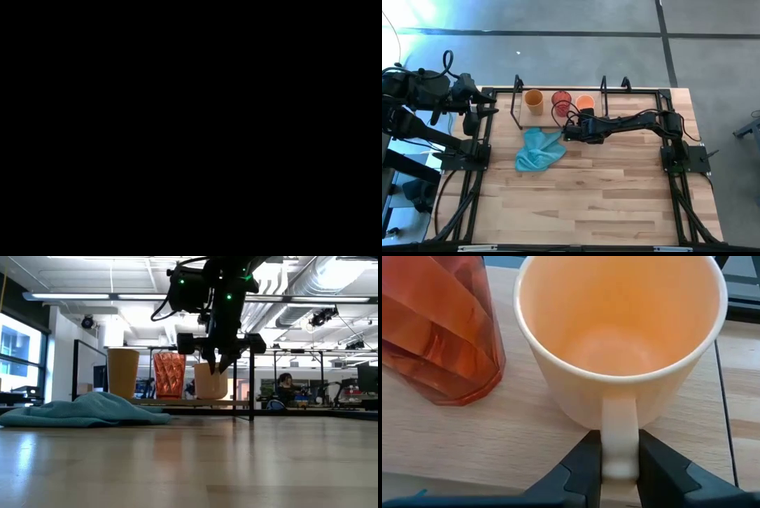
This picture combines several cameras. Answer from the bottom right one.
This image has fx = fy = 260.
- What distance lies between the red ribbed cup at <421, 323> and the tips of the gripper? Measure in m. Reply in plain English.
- Straight-line range from the fingertips to the red ribbed cup at <421, 323>: 0.100 m.
